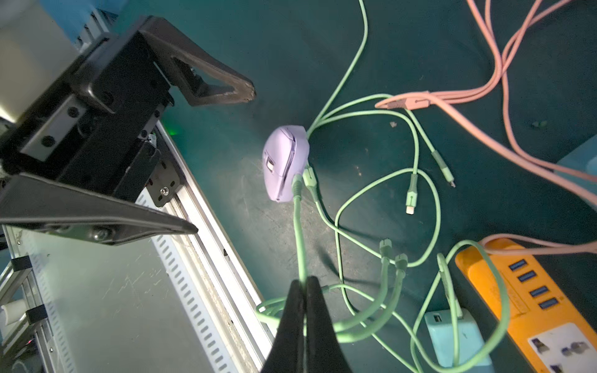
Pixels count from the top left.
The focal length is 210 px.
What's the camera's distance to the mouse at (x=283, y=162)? 174 mm.
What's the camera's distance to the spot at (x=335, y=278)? 255 mm.
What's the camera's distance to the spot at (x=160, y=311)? 353 mm.
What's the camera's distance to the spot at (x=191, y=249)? 331 mm.
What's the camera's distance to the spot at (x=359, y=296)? 244 mm.
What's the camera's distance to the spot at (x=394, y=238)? 233 mm.
